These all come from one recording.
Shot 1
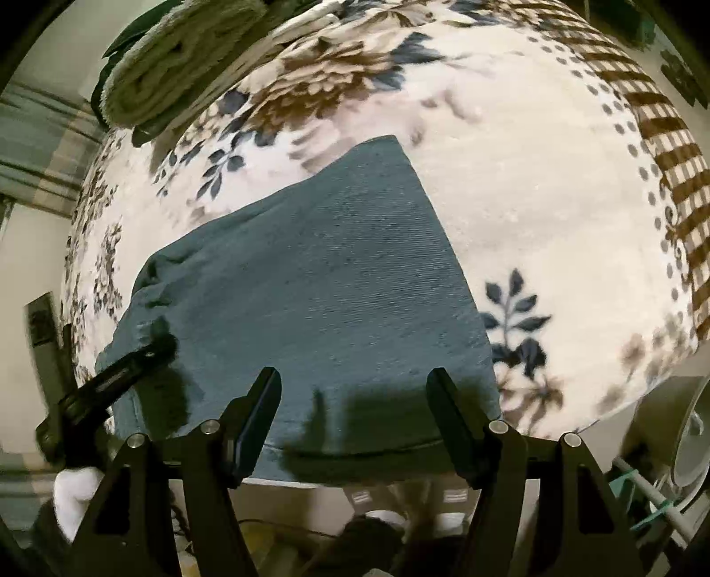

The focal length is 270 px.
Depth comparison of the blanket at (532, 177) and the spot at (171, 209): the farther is the spot at (171, 209).
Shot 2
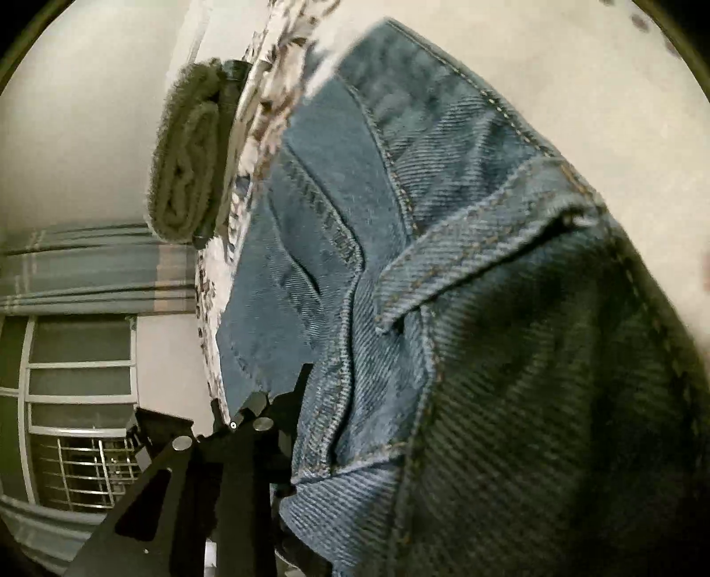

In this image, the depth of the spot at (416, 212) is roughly 9.1 cm.
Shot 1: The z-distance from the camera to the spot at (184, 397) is 20.2 cm.
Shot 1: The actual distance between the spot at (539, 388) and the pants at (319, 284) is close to 13.9 cm.
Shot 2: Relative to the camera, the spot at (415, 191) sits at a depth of 9.2 cm.
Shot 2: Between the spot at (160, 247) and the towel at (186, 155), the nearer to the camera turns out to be the towel at (186, 155).
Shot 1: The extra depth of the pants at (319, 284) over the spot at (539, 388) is 4.7 cm.
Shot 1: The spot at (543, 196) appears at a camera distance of 11.5 cm.
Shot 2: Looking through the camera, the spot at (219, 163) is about 37.7 cm away.
